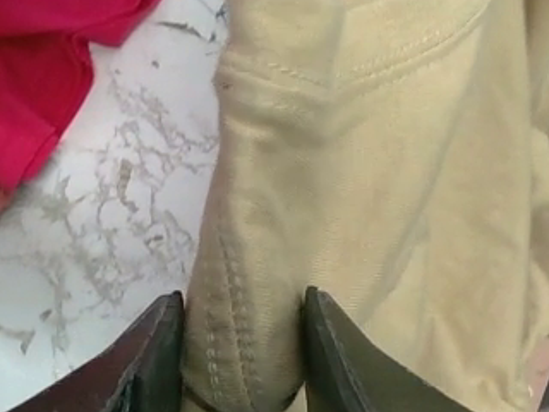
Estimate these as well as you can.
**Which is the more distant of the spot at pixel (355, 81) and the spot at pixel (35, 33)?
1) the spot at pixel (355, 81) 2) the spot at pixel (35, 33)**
2) the spot at pixel (35, 33)

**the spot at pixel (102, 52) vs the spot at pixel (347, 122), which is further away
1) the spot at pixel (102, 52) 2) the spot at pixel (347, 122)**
1) the spot at pixel (102, 52)

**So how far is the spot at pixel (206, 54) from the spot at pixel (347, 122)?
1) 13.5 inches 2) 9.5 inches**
1) 13.5 inches

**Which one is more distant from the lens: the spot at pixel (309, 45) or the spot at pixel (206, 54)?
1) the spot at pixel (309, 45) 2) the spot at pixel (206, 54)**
2) the spot at pixel (206, 54)

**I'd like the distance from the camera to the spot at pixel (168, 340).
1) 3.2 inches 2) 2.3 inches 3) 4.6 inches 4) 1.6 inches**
3) 4.6 inches

